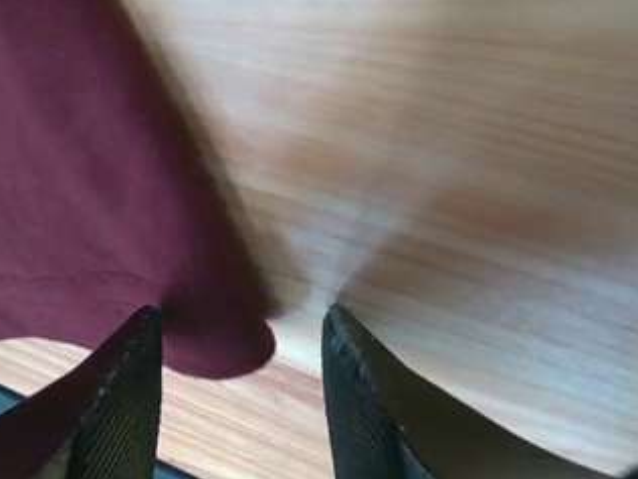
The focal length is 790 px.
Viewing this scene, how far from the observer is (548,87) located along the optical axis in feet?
0.334

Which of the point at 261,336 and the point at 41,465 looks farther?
the point at 261,336

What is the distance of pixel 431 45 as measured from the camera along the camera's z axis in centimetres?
10.4

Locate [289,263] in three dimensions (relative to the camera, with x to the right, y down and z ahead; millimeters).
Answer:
(-6, 4, 143)

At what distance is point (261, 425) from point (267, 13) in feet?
0.348

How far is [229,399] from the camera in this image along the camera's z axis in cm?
18.2

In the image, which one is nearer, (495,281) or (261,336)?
(495,281)

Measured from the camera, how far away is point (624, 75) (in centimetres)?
9.7

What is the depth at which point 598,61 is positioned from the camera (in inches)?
3.83

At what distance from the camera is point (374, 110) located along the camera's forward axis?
4.51 inches

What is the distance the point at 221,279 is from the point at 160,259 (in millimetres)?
12

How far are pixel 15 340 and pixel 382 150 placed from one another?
0.137 metres

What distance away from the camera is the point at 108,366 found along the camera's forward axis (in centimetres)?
10.8

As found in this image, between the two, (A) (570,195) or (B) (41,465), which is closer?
(B) (41,465)

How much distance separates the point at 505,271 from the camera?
12.5cm

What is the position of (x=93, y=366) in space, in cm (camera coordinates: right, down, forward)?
(-3.2, 1.8, 10.9)

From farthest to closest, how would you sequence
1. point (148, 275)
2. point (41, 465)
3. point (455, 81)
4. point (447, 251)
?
point (148, 275) > point (447, 251) > point (455, 81) > point (41, 465)

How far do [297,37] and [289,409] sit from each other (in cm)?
9.2

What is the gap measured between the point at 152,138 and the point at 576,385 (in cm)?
8.2

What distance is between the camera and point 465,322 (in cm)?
13.5

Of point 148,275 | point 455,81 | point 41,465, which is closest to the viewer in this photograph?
point 41,465

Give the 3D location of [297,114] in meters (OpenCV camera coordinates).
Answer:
(-0.003, -0.019, 0.120)

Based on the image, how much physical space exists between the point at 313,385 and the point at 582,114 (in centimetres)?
8.5
